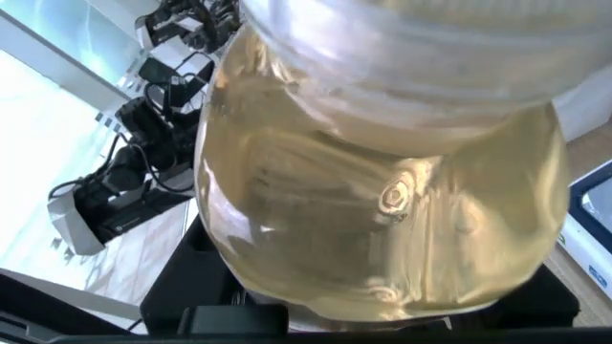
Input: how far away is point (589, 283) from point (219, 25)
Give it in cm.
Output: 161.9 centimeters.
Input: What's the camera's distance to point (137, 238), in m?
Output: 2.800 meters.
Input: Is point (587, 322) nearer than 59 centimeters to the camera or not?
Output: Yes.
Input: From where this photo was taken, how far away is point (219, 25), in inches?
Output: 59.4 inches.
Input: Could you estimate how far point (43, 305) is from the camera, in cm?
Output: 48.8 centimeters.
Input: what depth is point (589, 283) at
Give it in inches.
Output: 10.8 inches.
